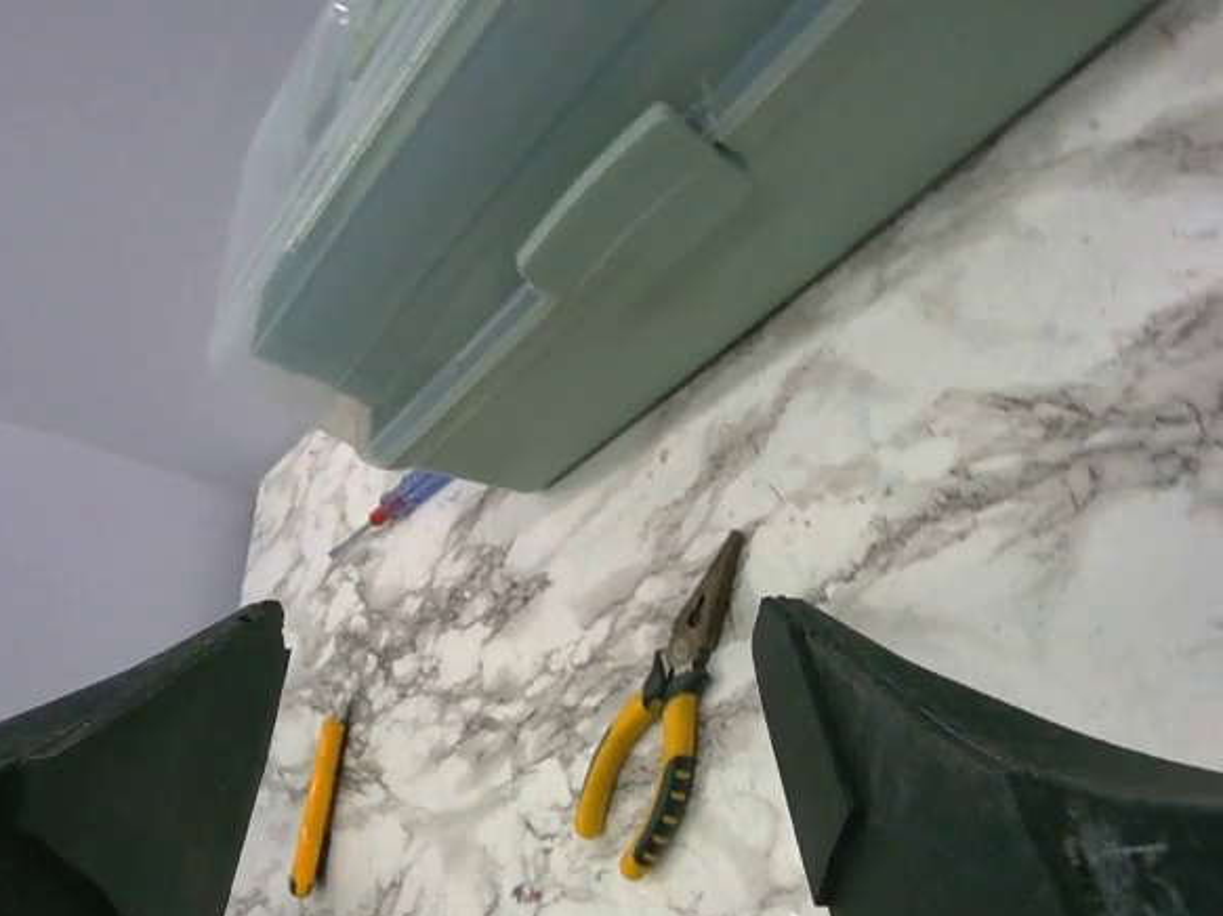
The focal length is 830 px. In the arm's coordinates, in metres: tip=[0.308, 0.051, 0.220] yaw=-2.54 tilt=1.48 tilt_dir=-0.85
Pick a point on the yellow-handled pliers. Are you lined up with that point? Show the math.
Yellow-handled pliers: at (679, 677)
Going straight down, the gripper lands at: (1034, 783)
Gap right in the image ≈ -0.129 m
Gap up in the image ≈ 0.069 m
Image right, in the arm's axes = (cos(yaw), sin(yaw)) = (cos(-2.54), sin(-2.54)) = (-0.824, -0.566)
Image up, in the arm's axes = (-sin(yaw), cos(yaw)) = (0.566, -0.824)
Move = gap right × image right + gap up × image up = -0.129 × (-0.824, -0.566) + 0.069 × (0.566, -0.824) = (0.145, 0.016) m
New position = tip + move = (0.308, 0.051) + (0.145, 0.016) = (0.453, 0.067) m
Length of the move = √(0.145² + 0.016²) = 0.146 m
Lined up (within 0.02 m)? 0.146 ≥ 0.02, so no
